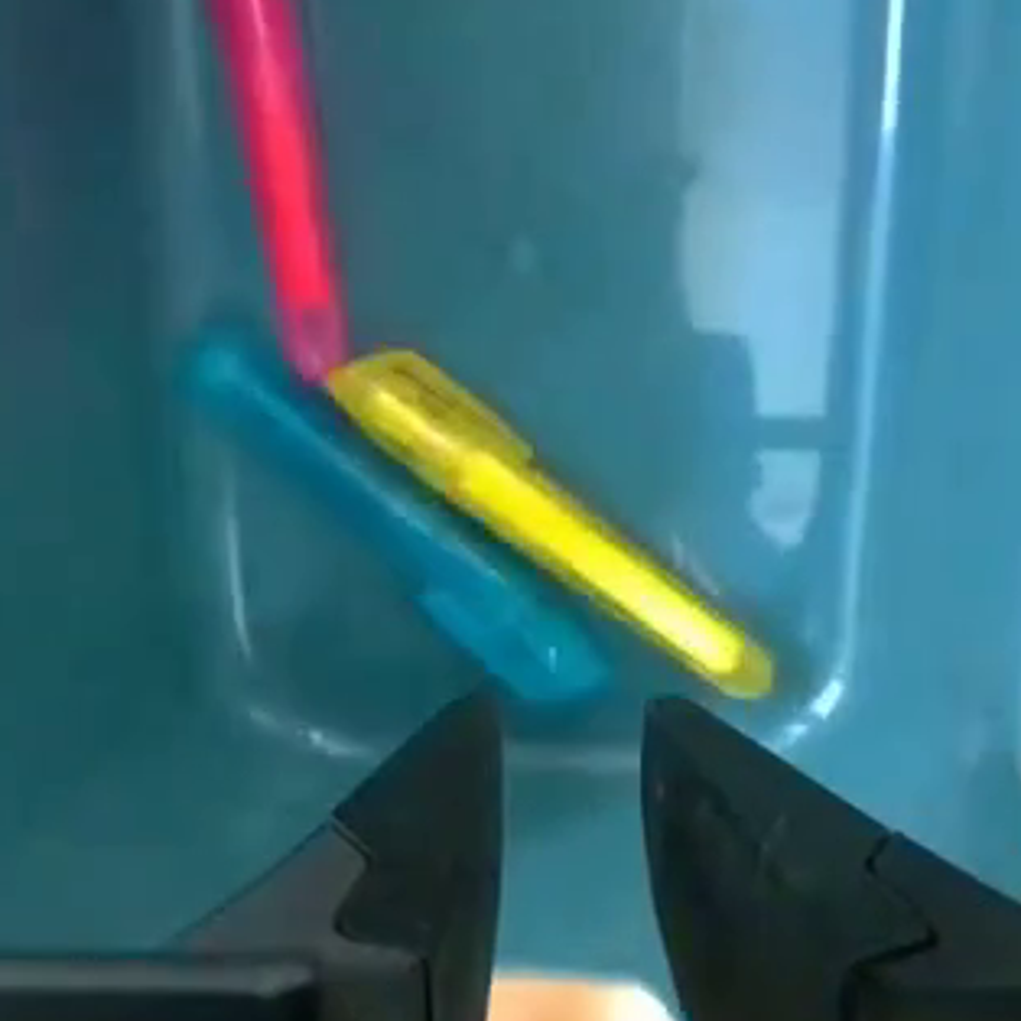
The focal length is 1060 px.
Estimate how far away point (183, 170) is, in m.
0.168
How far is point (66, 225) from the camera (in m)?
0.152
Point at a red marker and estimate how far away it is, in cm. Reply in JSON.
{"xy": [281, 167], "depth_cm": 16.1}
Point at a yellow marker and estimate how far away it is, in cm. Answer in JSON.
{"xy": [551, 564], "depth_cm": 17.3}
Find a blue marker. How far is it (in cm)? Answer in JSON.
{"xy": [427, 551], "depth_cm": 17.5}
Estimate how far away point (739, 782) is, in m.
0.083
